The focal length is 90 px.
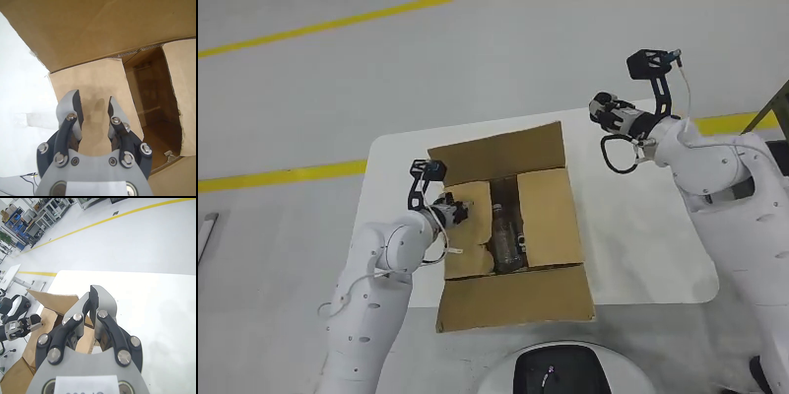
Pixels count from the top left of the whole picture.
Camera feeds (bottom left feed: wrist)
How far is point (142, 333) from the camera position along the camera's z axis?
13.62 inches

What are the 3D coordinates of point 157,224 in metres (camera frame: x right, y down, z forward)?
(0.850, -1.006, 1.275)

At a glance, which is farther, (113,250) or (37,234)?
(37,234)

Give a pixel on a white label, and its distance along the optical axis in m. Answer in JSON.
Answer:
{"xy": [87, 385], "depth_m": 0.046}

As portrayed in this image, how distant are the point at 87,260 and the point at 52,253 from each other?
1639 mm

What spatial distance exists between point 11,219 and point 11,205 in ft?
1.924

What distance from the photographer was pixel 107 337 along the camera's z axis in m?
0.078

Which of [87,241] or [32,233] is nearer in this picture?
[87,241]

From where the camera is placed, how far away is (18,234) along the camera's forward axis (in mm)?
3812

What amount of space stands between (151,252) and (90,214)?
2.412m

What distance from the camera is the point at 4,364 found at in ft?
5.486

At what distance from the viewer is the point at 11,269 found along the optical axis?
1.843 m

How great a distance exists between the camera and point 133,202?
1.748 metres

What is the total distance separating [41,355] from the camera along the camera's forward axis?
2.35 inches

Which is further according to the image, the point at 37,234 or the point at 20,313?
the point at 37,234

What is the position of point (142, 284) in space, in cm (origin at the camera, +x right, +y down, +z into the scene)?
(18.8, -4.9, 41.4)

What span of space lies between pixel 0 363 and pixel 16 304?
138.5 cm

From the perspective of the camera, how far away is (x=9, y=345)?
1858mm
